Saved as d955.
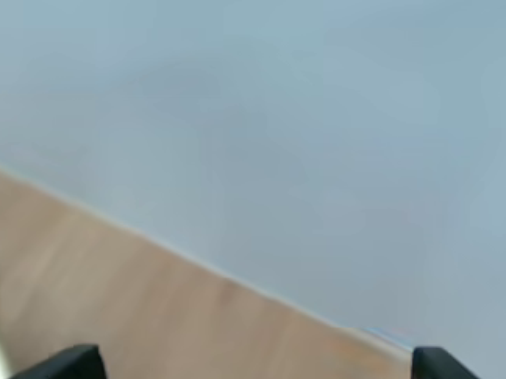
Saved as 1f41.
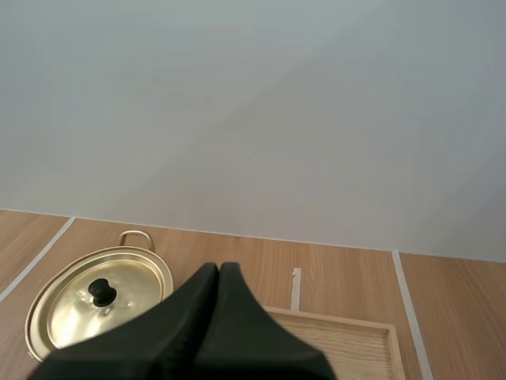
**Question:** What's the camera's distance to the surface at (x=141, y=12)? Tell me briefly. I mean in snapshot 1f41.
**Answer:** Roughly 35.7 cm from the viewpoint.

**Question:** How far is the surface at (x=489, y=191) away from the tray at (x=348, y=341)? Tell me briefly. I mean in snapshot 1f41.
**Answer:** They're about 28.8 cm apart.

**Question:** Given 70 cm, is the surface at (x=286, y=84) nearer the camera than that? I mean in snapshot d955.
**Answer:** yes

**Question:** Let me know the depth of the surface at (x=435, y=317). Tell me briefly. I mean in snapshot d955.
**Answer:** Somewhere near 37.5 cm.

